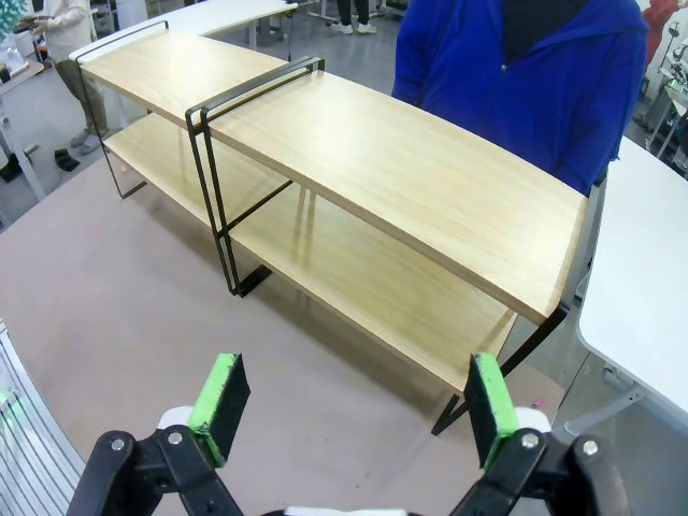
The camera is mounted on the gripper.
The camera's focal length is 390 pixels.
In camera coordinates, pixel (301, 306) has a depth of 0.662 m.
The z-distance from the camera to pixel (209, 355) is 0.591 m.
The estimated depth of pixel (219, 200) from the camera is 0.490 m.
